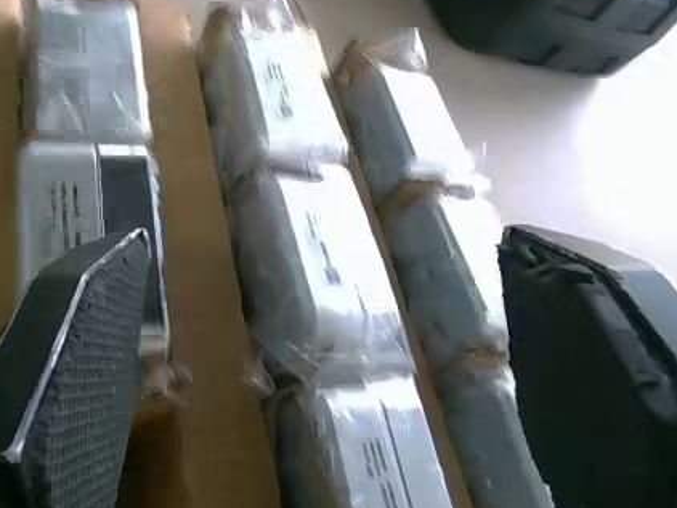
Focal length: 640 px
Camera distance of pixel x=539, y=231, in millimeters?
97

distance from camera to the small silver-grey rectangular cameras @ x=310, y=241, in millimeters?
135

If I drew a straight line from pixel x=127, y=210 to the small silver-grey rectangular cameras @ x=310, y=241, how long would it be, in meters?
0.039

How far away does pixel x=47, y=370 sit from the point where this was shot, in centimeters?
6.1

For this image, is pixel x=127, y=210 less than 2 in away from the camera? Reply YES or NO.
NO.

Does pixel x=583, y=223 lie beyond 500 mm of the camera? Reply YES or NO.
NO.

